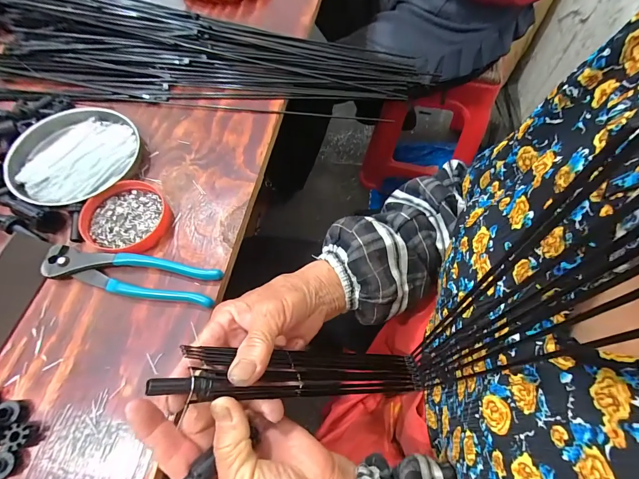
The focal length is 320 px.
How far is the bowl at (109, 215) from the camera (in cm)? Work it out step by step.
Edge pixels: (78, 216), (173, 216)
True size across the view ~ 9.9 cm
Size in the image = 173 - 78 = 95 px
Distance = focal length * true size / size in the image = 320 * 9.9 / 95 = 33.3 cm
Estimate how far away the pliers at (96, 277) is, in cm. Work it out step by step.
Edge pixels: (45, 256), (219, 280)
True size across the view ~ 16.9 cm
Size in the image = sqrt((219 - 45)**2 + (280 - 256)**2) = 176 px
Distance = focal length * true size / size in the image = 320 * 16.9 / 176 = 30.7 cm
